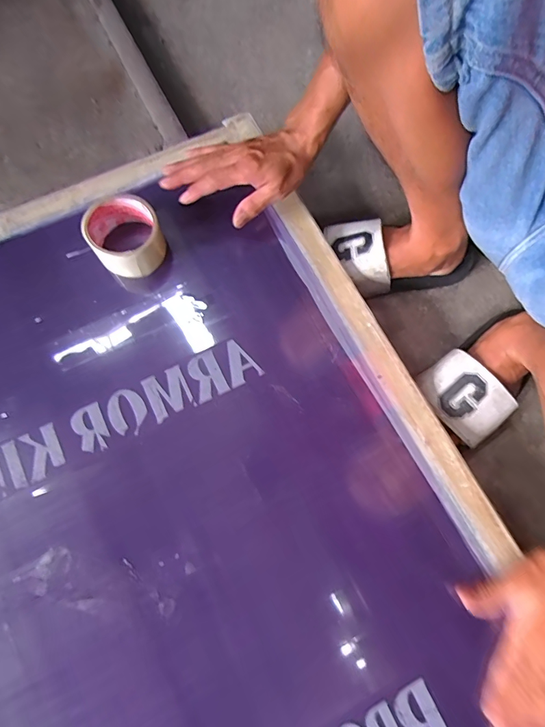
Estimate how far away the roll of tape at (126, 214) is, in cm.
51.7
